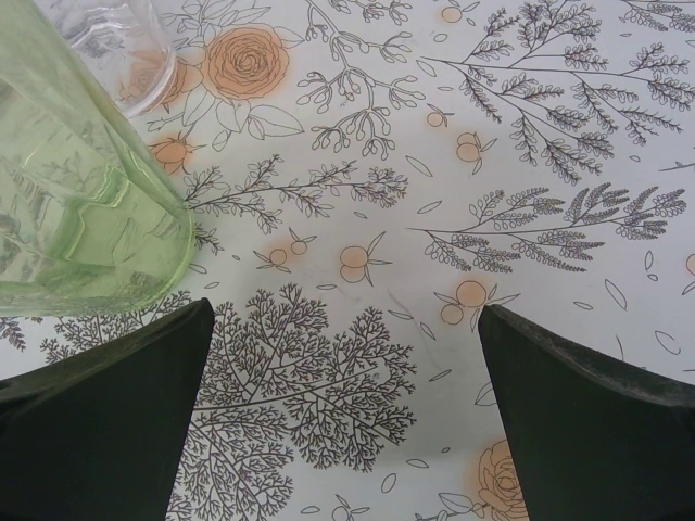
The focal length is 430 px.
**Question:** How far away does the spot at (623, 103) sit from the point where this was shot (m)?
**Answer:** Somewhere near 0.18 metres.

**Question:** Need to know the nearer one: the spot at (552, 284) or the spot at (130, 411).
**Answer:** The spot at (130, 411) is nearer.

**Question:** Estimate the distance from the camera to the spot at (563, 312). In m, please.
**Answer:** I'd estimate 0.16 metres.

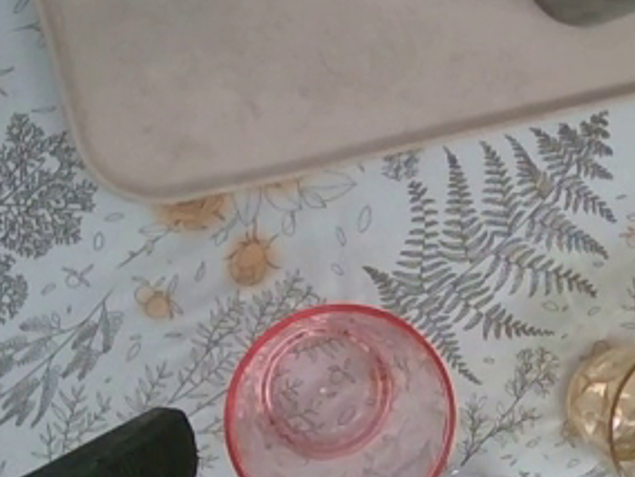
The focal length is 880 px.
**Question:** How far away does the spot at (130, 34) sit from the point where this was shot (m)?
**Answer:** Somewhere near 0.41 metres.

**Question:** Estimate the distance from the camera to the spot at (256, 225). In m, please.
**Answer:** I'd estimate 0.41 metres.

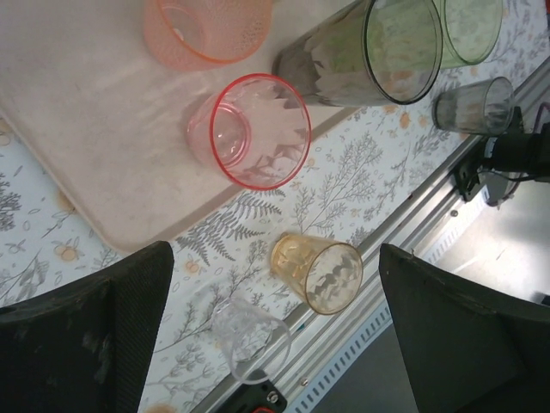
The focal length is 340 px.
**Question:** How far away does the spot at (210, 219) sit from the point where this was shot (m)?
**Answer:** Somewhere near 0.33 metres.

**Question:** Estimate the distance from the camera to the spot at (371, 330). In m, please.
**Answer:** I'd estimate 0.49 metres.

